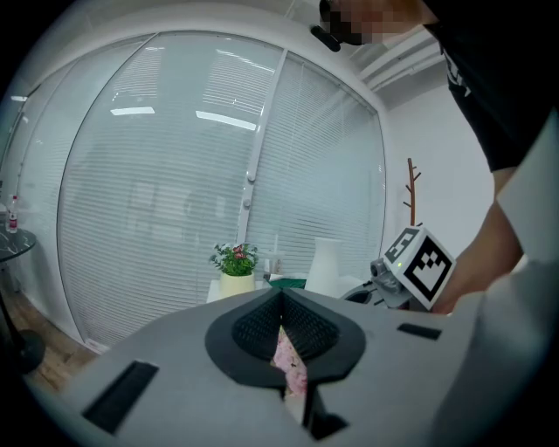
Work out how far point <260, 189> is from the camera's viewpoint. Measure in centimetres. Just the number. 58.0
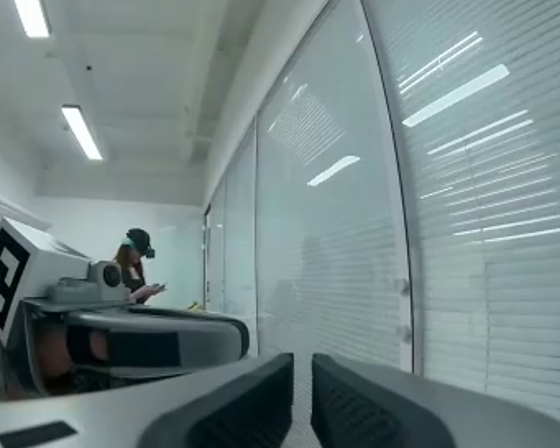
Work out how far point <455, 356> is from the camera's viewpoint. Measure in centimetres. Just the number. 39.2
